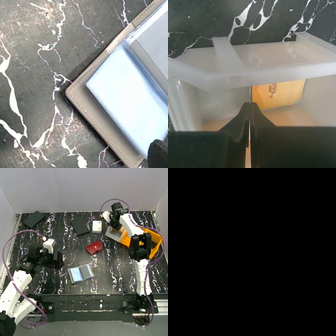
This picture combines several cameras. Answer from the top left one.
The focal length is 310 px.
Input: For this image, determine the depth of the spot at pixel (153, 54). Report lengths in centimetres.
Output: ~29.7 centimetres
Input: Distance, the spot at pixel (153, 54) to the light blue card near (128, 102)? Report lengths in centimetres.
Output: ~5.4 centimetres
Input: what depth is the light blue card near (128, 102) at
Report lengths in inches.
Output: ~11.0 inches
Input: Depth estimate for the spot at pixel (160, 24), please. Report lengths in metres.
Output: ~0.296 metres
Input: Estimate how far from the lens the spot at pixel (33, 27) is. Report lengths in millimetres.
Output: ~274 millimetres
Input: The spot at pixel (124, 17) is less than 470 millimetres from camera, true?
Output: Yes
